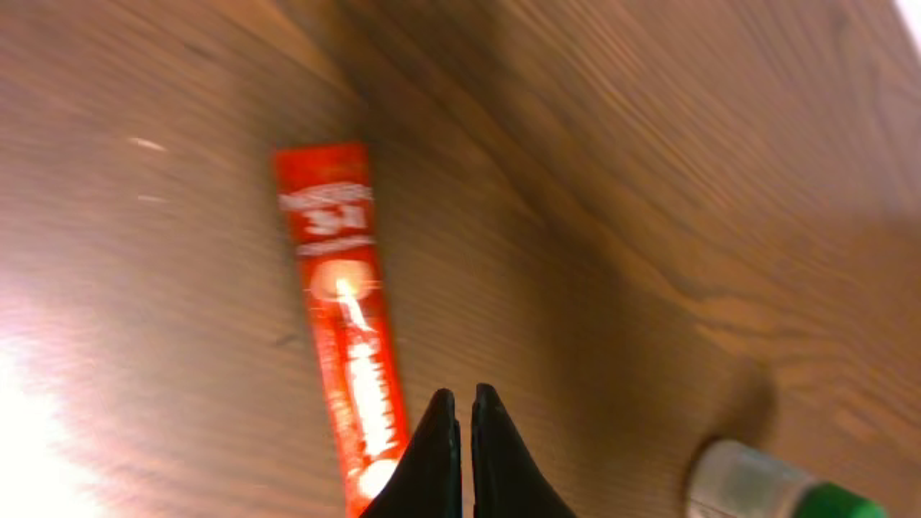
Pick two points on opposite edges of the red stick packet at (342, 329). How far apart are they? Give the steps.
Physical size ≈ 3.0 cm
Opposite edges: (312, 334), (389, 322)
Size in pixels = sqrt((389 - 312)^2 + (334 - 322)^2) = 78 px
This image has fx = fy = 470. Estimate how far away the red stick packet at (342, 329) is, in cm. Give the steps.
Depth = focal length * physical size / size in pixels = 470 * 3.0 / 78 = 18.1 cm
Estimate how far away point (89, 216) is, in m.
0.145
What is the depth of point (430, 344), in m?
0.207
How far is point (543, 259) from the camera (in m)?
0.234
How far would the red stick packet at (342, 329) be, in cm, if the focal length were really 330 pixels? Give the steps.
Depth = focal length * physical size / size in pixels = 330 * 3.0 / 78 = 12.7 cm
